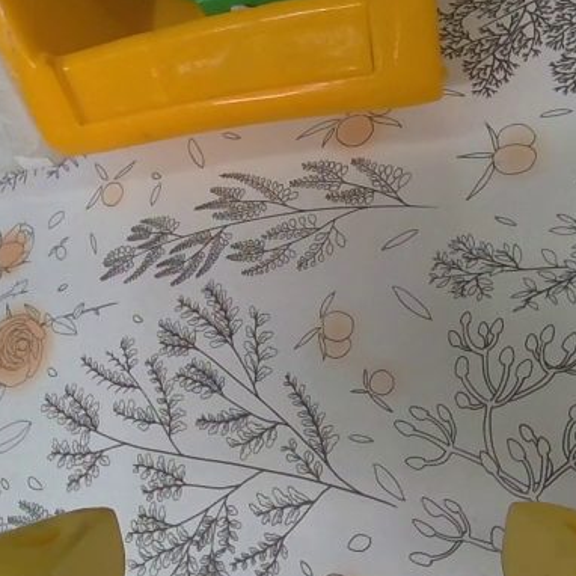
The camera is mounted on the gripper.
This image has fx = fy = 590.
Aiming the end effector at the yellow-orange bin @ (242,68) requires, in the camera image, a move up.
Relative to the end effector, the yellow-orange bin @ (242,68) falls on the left.
The remaining forward travel before the fingers are even with the yellow-orange bin @ (242,68) is 93 mm.
